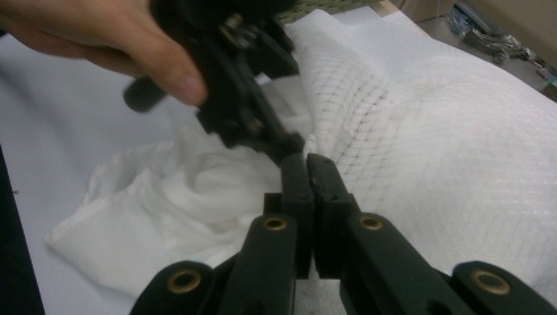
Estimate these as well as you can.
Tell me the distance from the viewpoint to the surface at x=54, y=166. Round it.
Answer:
9 inches.
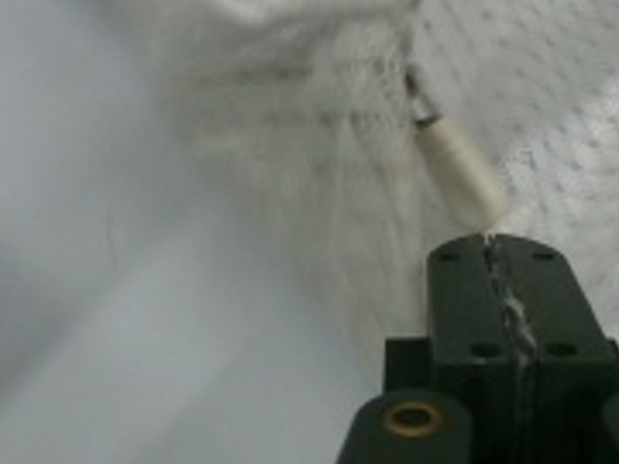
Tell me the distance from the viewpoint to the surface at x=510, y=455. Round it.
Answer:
3 inches.
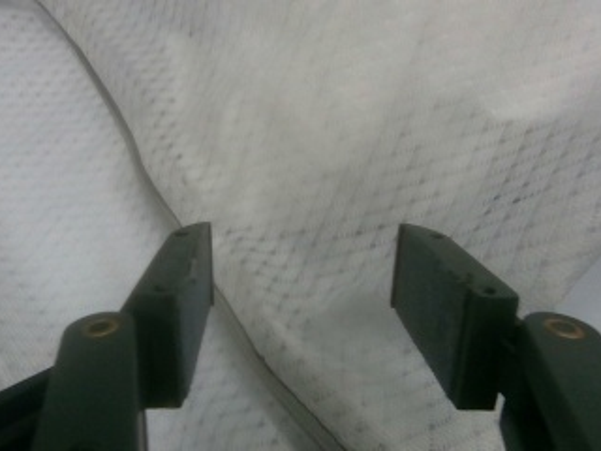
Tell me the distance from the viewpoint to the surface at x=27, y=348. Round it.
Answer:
5 inches.
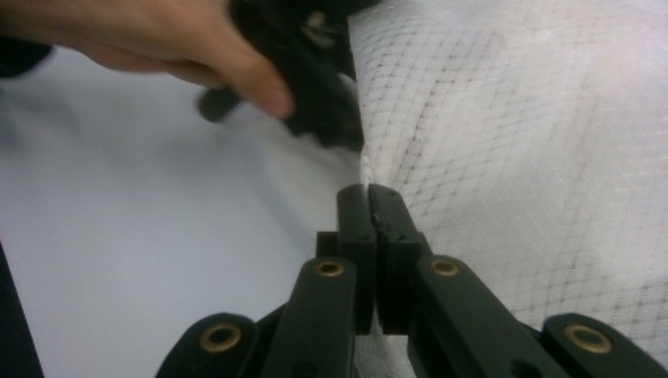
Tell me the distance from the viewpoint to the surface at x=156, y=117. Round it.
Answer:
10 inches.
